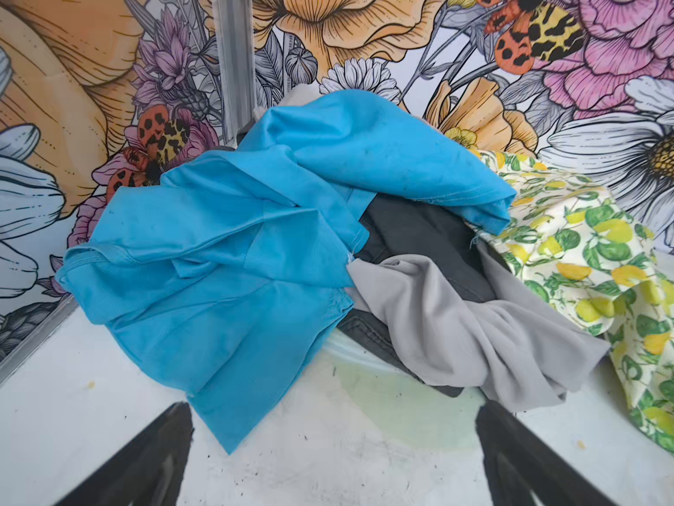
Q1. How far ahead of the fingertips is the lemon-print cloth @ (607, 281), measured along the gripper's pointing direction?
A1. 132 mm.

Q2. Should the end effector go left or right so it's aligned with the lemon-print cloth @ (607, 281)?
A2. Right.

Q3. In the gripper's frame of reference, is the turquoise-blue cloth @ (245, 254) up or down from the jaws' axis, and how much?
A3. 34 mm down.

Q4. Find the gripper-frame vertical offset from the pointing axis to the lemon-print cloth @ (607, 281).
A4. 34 mm down.

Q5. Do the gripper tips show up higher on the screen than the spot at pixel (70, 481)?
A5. Yes.

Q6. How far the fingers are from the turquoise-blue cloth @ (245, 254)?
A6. 200 mm.

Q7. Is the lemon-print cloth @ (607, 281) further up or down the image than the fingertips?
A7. Up.

